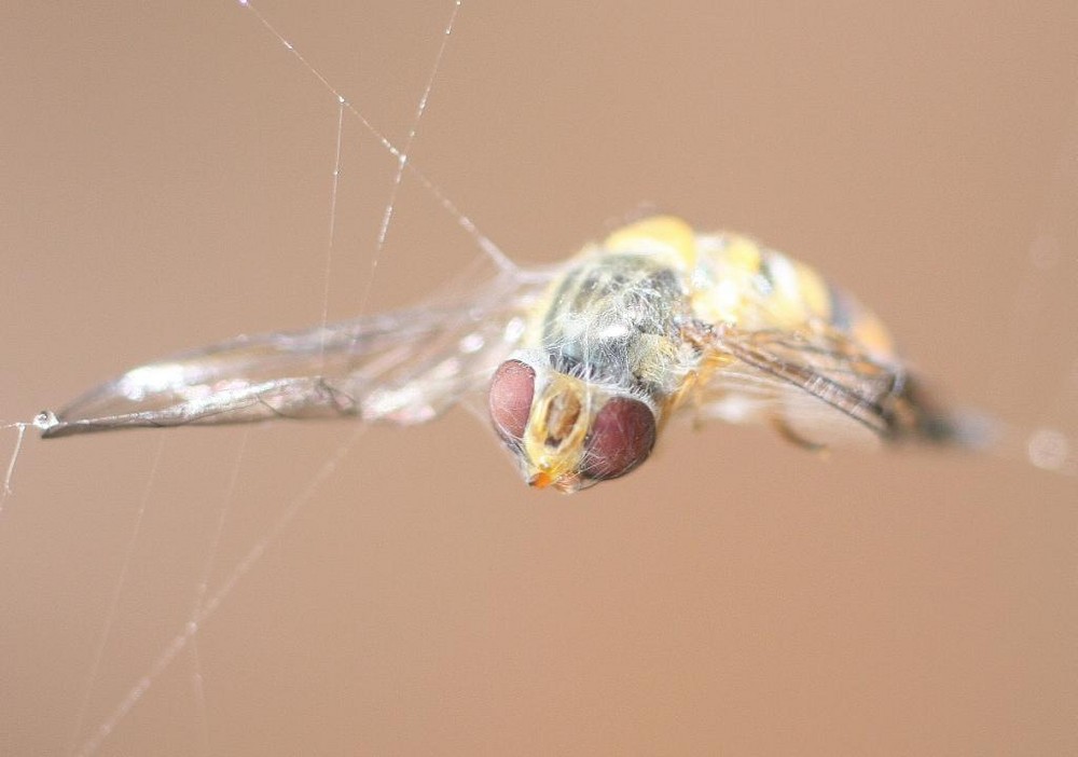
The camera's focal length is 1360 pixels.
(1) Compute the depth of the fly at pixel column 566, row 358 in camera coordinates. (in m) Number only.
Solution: 0.024
